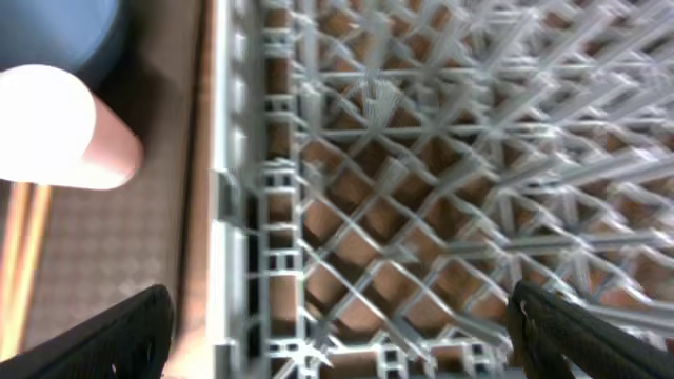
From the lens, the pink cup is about 21 cm away.
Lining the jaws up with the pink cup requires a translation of 17 cm to the left and 1 cm up.
